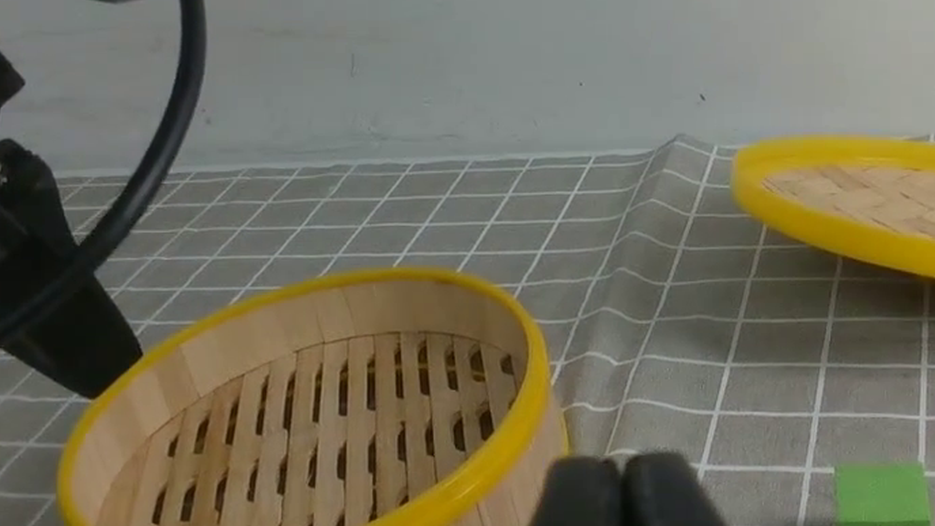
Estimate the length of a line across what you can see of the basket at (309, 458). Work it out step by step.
Real span ≈ 21.6 cm
Edges: (59, 483), (563, 453)
Span in the image = √((563 - 59)² + (483 - 453)²) = 505 px
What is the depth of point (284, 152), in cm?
99.1
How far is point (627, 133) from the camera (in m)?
0.90
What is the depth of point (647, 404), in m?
0.62
